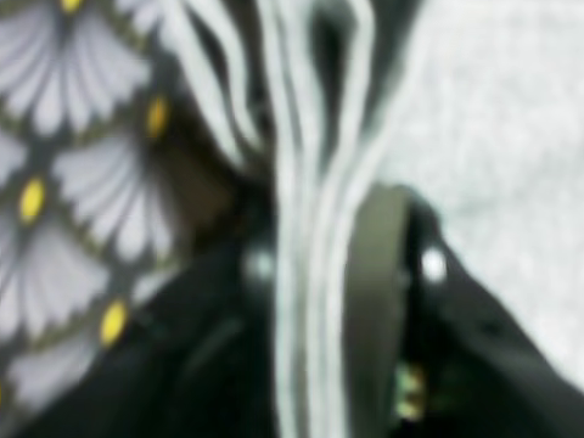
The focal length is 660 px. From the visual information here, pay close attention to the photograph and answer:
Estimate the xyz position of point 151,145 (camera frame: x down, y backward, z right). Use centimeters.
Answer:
(-1.3, -11.8, -2.4)

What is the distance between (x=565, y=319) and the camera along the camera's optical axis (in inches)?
4.32

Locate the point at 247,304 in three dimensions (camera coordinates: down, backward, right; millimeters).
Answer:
(12, -94, -6)

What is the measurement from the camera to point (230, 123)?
0.344 feet

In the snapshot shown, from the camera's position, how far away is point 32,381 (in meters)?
0.119

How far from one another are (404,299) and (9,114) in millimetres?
75

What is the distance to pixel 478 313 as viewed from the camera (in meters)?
0.088

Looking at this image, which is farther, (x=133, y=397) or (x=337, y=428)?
(x=337, y=428)

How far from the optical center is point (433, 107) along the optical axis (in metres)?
0.109

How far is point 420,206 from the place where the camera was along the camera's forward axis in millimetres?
101

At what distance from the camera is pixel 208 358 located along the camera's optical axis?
0.083 m

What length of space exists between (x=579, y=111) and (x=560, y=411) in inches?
2.36

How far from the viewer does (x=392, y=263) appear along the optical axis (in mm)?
99

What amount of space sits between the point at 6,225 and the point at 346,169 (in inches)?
2.43

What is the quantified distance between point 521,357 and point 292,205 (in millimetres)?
40

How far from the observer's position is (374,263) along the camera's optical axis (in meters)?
0.099

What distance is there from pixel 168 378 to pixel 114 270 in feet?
0.155

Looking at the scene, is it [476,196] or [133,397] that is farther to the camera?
[476,196]

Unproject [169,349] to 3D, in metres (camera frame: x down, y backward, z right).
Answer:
(0.016, -0.080, -0.015)
